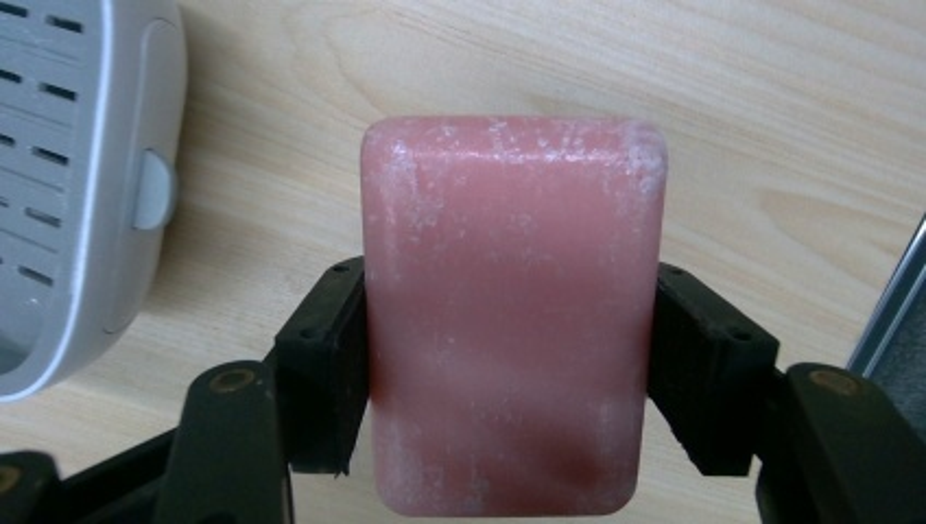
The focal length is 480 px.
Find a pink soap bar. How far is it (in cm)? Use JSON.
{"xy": [512, 201], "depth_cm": 7.2}
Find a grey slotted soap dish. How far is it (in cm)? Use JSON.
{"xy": [90, 51], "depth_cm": 9.9}
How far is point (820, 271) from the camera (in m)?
0.17
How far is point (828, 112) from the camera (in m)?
0.16
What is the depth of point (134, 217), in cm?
11.6
